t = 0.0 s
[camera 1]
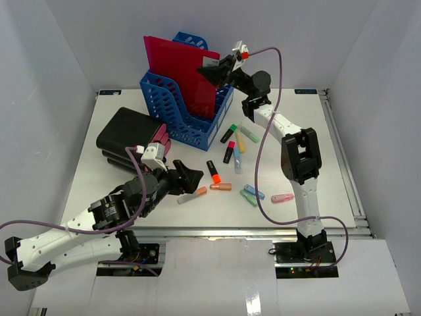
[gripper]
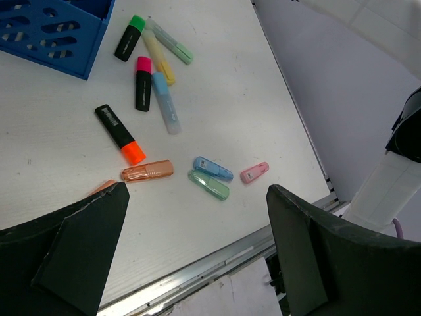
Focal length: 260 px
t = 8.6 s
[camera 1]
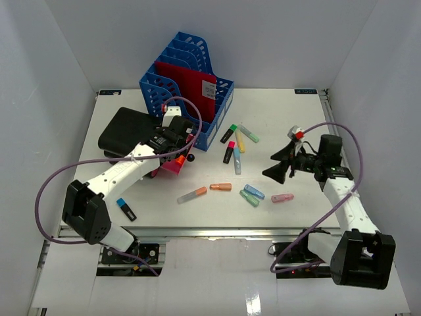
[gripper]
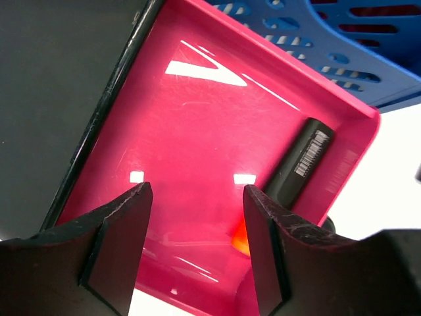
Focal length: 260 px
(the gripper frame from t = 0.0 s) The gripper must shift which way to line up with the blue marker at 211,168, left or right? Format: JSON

{"answer": "right"}

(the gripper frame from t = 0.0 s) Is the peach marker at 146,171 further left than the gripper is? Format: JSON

{"answer": true}

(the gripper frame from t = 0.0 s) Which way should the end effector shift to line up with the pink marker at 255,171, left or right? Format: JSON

{"answer": "right"}

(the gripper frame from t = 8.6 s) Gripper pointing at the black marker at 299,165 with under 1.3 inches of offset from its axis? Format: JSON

{"answer": false}

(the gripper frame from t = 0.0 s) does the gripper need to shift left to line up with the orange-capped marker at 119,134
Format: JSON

{"answer": true}

